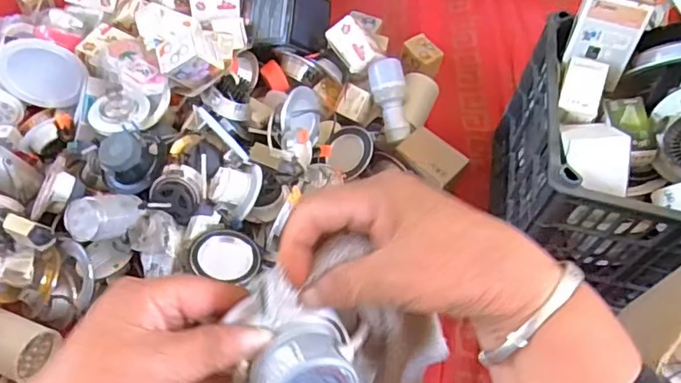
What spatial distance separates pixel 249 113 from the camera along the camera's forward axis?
0.883m

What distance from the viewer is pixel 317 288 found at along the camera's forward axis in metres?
0.281

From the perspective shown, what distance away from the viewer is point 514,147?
0.971 m

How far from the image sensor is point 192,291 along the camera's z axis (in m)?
0.286

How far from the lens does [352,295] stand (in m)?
0.271

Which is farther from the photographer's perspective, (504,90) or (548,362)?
(504,90)

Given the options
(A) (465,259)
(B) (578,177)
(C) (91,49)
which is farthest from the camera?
(C) (91,49)

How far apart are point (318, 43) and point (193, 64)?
0.280 m

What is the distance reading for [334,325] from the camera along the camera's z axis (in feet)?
0.994

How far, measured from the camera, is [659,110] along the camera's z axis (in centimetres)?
75.0

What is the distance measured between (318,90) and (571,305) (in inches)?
30.85

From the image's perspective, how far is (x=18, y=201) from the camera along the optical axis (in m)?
0.844

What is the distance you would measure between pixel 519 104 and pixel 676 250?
1.156 ft

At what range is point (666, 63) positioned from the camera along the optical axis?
789 millimetres

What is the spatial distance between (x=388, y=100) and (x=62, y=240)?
21.44 inches

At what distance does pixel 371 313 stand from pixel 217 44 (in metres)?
0.677

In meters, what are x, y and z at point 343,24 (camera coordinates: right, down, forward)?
(0.006, -0.280, 0.948)

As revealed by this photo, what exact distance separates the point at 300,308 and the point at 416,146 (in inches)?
26.08

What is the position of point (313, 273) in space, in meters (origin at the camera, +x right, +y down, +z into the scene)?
(-0.014, 0.041, 0.281)

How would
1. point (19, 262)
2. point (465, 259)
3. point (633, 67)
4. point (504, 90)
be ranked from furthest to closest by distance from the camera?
point (504, 90) → point (633, 67) → point (19, 262) → point (465, 259)

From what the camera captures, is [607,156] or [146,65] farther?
[146,65]

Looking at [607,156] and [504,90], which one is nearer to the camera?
[607,156]

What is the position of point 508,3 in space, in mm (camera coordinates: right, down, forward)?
(410, -458, 1374)
